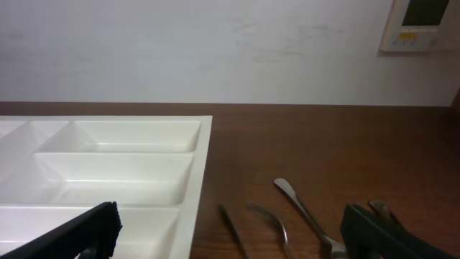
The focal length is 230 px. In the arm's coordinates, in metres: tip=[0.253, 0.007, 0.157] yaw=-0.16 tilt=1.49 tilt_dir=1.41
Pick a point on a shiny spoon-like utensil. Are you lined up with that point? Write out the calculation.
Shiny spoon-like utensil: at (338, 247)
Where the gripper would land, going straight down: below the picture
Error right in the picture: about 0.122 m
Error up in the picture: about 0.098 m
Picture right, in the arm's axes = (cos(yaw), sin(yaw)) = (cos(-0.16), sin(-0.16)) = (0.987, -0.159)
Picture up, in the arm's axes = (-sin(yaw), cos(yaw)) = (0.159, 0.987)
Move = error right * picture right + error up * picture up = 0.122 * (0.987, -0.159) + 0.098 * (0.159, 0.987) = (0.136, 0.077) m
Goal = tip + move = (0.253, 0.007) + (0.136, 0.077) = (0.389, 0.084) m
Distance to move = sqrt(0.136^2 + 0.077^2) = 0.156 m
Lined up (within 0.02 m)? 0.156 >= 0.02, so no
